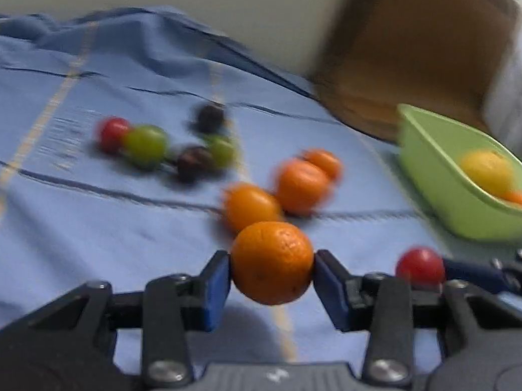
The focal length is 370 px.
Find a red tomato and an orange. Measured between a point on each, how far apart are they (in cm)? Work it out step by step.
Red tomato: at (419, 265), depth ≈ 18.1 cm
Orange: at (272, 254), depth ≈ 13.7 cm
Difference in the image plane ≈ 7.8 cm
Depth difference = 18.1 − 13.7 = 4.4 cm
Total distance = √(difference in the image plane² + depth difference²) = √(7.8² + 4.4²) = 9.0 cm
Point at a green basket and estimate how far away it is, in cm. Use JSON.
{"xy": [459, 207], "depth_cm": 28.9}
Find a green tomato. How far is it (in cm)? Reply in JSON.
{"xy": [144, 143], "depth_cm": 22.9}
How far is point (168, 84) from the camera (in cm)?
37.1
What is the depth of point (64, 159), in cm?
21.8
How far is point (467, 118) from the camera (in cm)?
62.7
